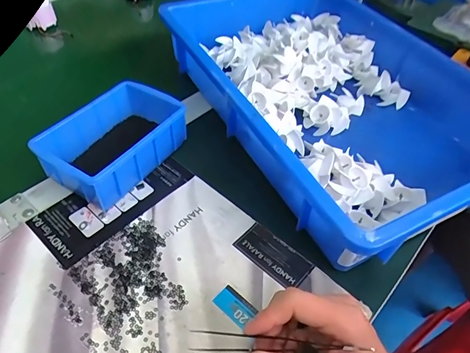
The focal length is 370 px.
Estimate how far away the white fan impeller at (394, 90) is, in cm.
54.6
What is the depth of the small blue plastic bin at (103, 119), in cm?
41.5
